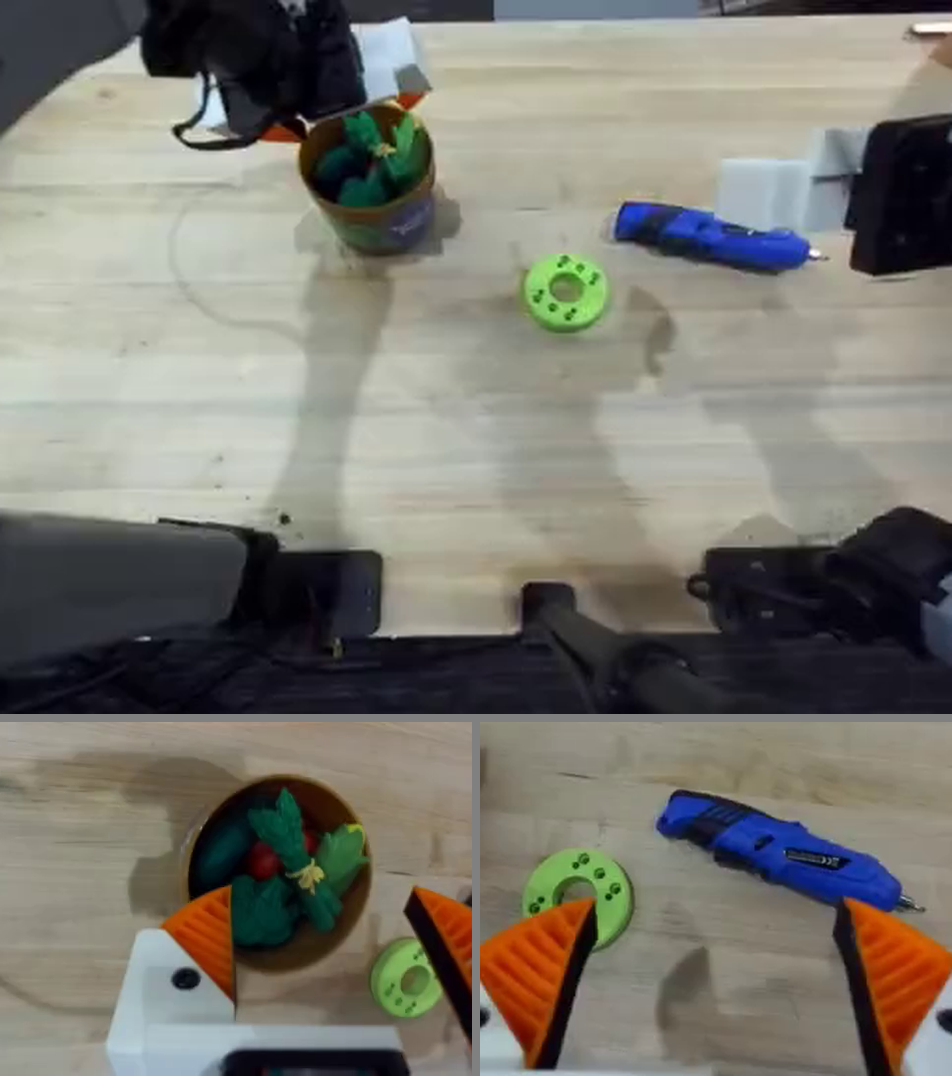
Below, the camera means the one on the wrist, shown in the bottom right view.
* **width of the screwdriver at pixel (779, 857) in scene:** 53 millimeters
* **the screwdriver at pixel (779, 857) measured length:** 216 millimeters
